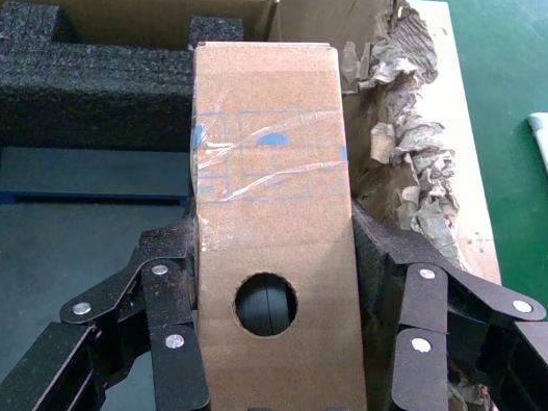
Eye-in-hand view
Prompt: Give the 3D distance separating the spot at pixel x=420, y=268 and the spot at pixel x=21, y=10. No need to be exact.
Response: 331 millimeters.

Prompt: Give the 3D distance separating the spot at pixel x=331, y=88 and the spot at pixel x=12, y=165. No need to be exact.
Response: 296 millimeters.

Prompt: Give the 3D distance separating the spot at pixel x=250, y=263 and the spot at pixel x=496, y=305. No need to be exact.
Response: 68 millimeters.

Prompt: Could you estimate how far the spot at pixel x=250, y=263 is from the camera? No need to be exact.
Response: 141 millimeters.

Prompt: What's the depth of the spot at pixel x=420, y=268 in this frame? No need to be exact.
Response: 117 millimeters.

Prompt: In this image, which is closer: the spot at pixel x=331, y=88 or the spot at pixel x=21, y=10?
Response: The spot at pixel x=331, y=88.

Prompt: Compute the depth of the spot at pixel x=496, y=305 in camera coordinates. No need to be exact.
Response: 105 millimeters.

Prompt: Distance of the spot at pixel x=47, y=384 from the lens? No need to be exact.
Response: 80 millimeters.

